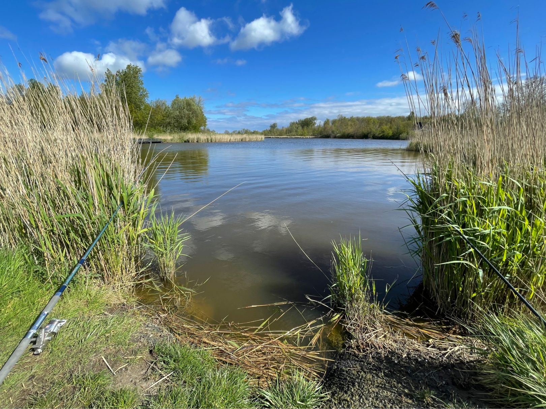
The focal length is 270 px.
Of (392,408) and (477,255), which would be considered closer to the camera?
(392,408)

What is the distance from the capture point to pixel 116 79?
3586 millimetres

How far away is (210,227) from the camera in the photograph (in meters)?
6.20

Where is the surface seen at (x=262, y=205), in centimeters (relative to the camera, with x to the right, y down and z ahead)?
(-32, 3, 782)

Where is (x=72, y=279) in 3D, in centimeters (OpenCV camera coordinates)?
(-235, 89, 312)

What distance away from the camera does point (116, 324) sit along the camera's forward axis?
264 cm

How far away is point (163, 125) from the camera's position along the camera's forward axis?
57125 millimetres

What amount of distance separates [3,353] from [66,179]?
1.88 metres

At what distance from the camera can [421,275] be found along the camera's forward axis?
4.12 metres

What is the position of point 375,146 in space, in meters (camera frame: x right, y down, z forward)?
(14.30, -8.13, 37.09)

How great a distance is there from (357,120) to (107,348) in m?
81.4

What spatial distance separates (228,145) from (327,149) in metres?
13.6

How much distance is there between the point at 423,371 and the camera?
218 centimetres

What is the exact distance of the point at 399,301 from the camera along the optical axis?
358 cm

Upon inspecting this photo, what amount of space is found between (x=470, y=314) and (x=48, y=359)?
3.98 meters

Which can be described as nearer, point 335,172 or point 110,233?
point 110,233

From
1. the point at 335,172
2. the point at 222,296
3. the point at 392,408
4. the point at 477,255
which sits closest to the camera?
the point at 392,408

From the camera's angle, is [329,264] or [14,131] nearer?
[14,131]

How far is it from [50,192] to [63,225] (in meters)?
0.44

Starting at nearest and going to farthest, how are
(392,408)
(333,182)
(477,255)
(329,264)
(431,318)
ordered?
(392,408)
(477,255)
(431,318)
(329,264)
(333,182)

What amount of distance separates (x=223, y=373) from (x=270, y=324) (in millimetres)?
1051

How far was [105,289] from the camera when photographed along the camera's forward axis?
324 centimetres

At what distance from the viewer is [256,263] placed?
15.1ft
